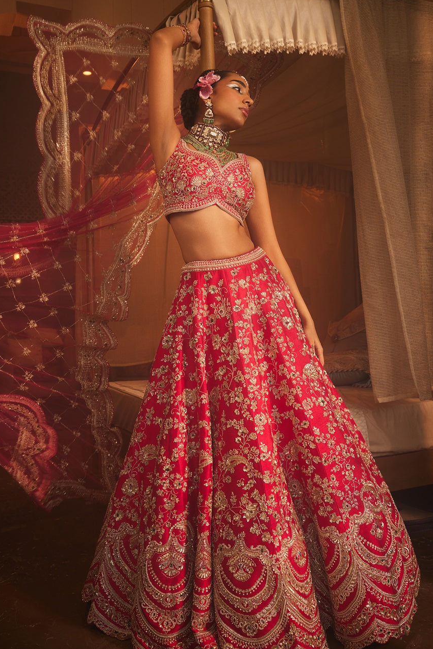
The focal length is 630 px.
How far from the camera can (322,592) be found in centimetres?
174

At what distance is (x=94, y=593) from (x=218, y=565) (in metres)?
0.46

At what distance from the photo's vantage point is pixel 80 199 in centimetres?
234

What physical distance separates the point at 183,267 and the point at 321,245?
2448 mm

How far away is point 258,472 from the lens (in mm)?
1633

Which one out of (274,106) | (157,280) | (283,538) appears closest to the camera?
(283,538)

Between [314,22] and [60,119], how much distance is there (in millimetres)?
1004

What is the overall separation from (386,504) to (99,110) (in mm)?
1747

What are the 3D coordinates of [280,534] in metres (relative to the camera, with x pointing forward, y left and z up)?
(1.61, -0.16, -0.54)

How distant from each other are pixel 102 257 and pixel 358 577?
1.43 m

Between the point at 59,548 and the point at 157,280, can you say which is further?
the point at 157,280

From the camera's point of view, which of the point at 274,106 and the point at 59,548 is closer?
the point at 59,548

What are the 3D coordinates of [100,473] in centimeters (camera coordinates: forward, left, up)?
(237, 44, -56)

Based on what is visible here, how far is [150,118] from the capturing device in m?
1.88

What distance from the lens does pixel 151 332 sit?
3.79 metres

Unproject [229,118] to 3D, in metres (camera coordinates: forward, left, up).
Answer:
(1.91, -0.04, 0.63)

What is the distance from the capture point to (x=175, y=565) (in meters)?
1.66

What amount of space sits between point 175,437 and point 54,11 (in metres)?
3.33

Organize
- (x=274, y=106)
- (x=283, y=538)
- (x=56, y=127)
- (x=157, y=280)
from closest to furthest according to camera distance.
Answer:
(x=283, y=538), (x=56, y=127), (x=274, y=106), (x=157, y=280)

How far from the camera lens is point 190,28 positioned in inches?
79.1

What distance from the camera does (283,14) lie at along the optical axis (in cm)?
225

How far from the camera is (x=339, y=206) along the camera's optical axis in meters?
4.22
